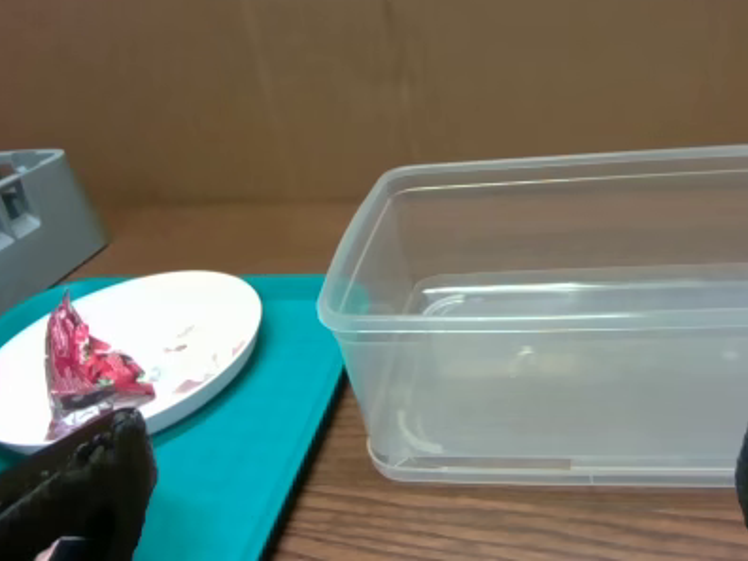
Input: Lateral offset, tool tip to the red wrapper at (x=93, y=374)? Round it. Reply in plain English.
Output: In the left-right direction, the red wrapper at (x=93, y=374) is displaced from the claw by 22 centimeters left.
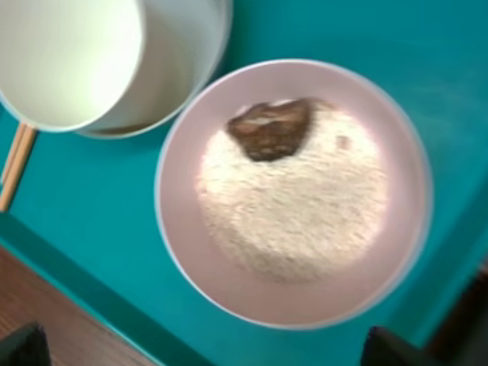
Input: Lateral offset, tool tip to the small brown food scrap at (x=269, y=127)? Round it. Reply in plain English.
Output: In the left-right direction, the small brown food scrap at (x=269, y=127) is displaced from the claw by 3 centimeters right.
